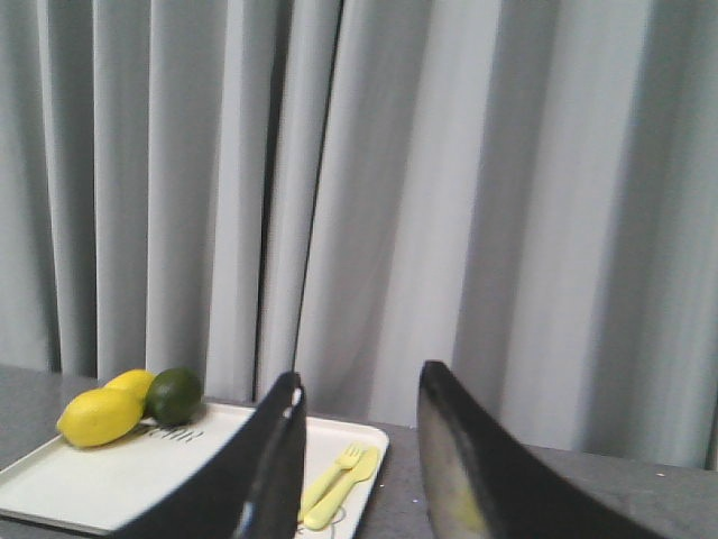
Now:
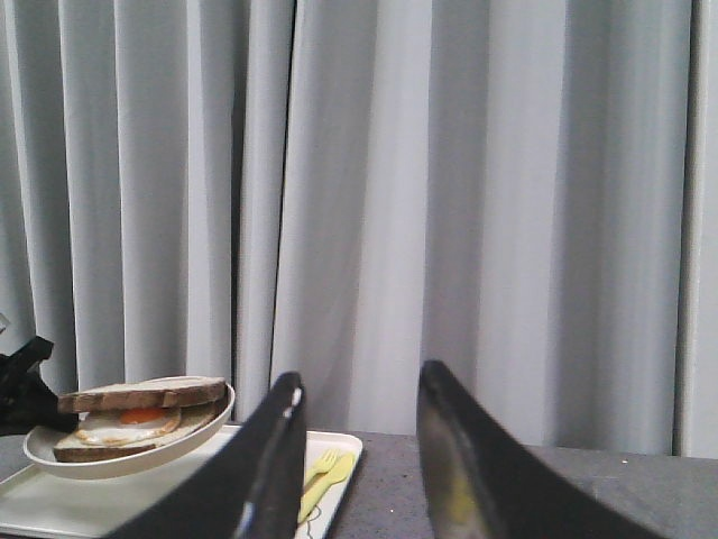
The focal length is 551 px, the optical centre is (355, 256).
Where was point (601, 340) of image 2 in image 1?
[645, 345]
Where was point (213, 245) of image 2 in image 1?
[241, 224]
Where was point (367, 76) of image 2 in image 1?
[411, 51]
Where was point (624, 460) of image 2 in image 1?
[660, 473]
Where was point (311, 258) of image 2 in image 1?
[342, 243]
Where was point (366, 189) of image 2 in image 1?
[403, 172]
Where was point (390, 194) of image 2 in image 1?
[429, 180]
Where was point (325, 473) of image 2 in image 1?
[350, 469]
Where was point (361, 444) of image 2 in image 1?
[387, 438]
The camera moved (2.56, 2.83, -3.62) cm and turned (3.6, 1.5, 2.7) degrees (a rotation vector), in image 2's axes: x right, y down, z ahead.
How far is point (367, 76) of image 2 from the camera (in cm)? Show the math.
In image 1: (411, 51)
Lens distortion: small
Corrected for the turn = (411, 51) rotated by (-3.6, -1.5, -2.7) degrees = (387, 88)
Parallax in x = 387 - 367 = 20 px
Pixels from centre = 387 - 355 = 32 px
Depth = (focal length * move right - pixels from centre * move ahead) / parallax = (551 * 2.56 - 32 * (-3.62)) / 20 = (1410.56 - (-115.84)) / 20 = 1526.4 / 20 = 76.3 cm
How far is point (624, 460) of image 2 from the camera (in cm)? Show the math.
In image 1: (660, 473)
Lens distortion: small
Corrected for the turn = (660, 473) rotated by (-3.6, -1.5, -2.7) degrees = (660, 496)
Parallax in x = 660 - 624 = 36 px
Pixels from centre = 660 - 355 = 305 px
Depth = (focal length * move right - pixels from centre * move ahead) / parallax = (551 * 2.56 - 305 * (-3.62)) / 36 = (1410.56 - (-1104.1)) / 36 = 2514.66 / 36 = 69.9 cm
